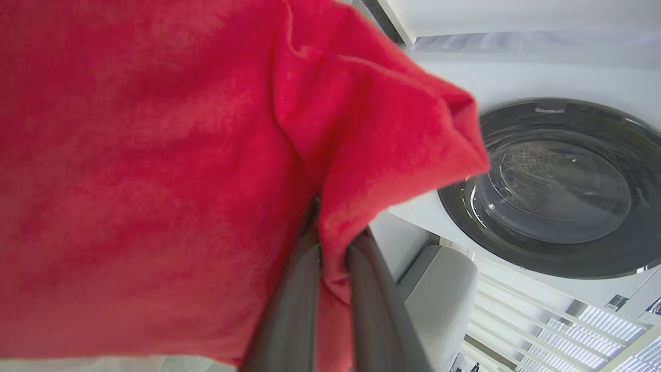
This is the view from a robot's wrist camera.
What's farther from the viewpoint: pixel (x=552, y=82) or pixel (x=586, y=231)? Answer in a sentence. Pixel (x=586, y=231) is deeper.
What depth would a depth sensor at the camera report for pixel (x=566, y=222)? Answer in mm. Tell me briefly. 510 mm or so.
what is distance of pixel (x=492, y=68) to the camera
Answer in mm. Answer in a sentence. It's about 470 mm away.
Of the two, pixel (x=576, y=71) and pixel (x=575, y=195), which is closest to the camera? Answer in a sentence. Pixel (x=576, y=71) is nearer.
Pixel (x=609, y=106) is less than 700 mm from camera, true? yes
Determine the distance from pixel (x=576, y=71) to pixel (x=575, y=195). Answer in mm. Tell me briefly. Around 240 mm.
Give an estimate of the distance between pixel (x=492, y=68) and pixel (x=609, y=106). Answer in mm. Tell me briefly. Best guess: 188 mm.
